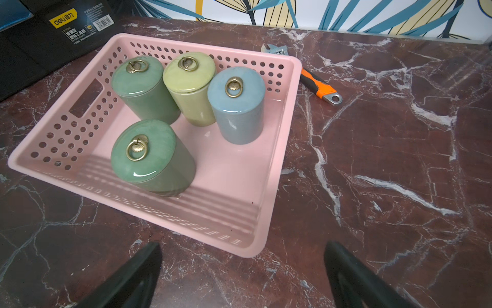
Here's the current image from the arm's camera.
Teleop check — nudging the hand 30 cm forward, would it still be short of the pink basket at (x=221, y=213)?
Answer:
no
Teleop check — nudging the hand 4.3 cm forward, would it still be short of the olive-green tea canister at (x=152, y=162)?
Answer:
yes
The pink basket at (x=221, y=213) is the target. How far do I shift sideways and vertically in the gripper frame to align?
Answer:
left: 3.2 cm / down: 10.1 cm
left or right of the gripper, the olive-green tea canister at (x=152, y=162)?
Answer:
left
